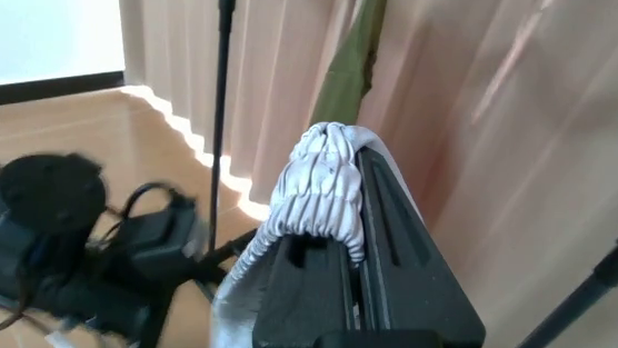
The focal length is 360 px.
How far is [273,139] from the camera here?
100.3cm

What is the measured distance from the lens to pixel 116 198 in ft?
4.06

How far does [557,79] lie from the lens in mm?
526

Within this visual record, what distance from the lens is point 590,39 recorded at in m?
0.48

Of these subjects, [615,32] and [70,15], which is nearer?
[615,32]

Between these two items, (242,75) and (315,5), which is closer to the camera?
(315,5)

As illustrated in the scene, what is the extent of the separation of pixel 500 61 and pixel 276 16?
1.613 ft

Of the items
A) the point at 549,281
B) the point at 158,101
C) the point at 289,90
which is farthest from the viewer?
the point at 158,101

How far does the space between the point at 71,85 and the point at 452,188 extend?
5.649 feet

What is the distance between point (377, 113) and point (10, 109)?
1592 mm

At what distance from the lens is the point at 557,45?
51.1 cm

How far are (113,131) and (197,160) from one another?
0.40 m

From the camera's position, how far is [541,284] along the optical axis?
65.5 centimetres

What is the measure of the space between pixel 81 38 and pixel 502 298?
1.85 meters

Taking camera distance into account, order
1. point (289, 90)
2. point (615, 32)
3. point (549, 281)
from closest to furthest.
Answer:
point (615, 32), point (549, 281), point (289, 90)

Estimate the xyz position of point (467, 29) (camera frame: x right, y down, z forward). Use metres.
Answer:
(0.263, -0.239, 0.584)

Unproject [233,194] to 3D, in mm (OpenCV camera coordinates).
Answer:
(-259, 71, 1270)

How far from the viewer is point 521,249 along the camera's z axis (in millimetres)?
661

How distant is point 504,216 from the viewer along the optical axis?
0.66 m

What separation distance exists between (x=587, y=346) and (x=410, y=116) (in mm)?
534

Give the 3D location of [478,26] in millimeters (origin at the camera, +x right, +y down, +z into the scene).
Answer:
(276, -240, 571)

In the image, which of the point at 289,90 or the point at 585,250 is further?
the point at 289,90

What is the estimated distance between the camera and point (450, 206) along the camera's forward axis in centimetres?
72.6
